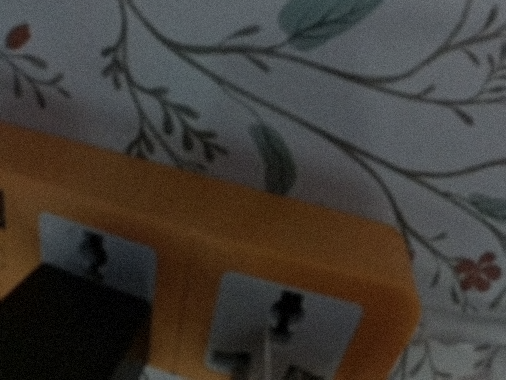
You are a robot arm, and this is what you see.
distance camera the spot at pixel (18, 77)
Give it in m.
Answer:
approximately 0.118 m
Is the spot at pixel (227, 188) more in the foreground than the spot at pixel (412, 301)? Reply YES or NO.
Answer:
NO
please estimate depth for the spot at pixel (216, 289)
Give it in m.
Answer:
approximately 0.093 m
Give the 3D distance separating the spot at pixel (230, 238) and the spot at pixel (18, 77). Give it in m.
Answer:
approximately 0.090 m
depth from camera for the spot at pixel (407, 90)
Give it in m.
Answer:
approximately 0.101 m
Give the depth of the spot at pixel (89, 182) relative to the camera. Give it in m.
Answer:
approximately 0.099 m
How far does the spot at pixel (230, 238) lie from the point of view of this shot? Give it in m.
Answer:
approximately 0.090 m
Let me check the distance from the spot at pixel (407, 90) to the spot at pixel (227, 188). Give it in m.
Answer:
approximately 0.054 m
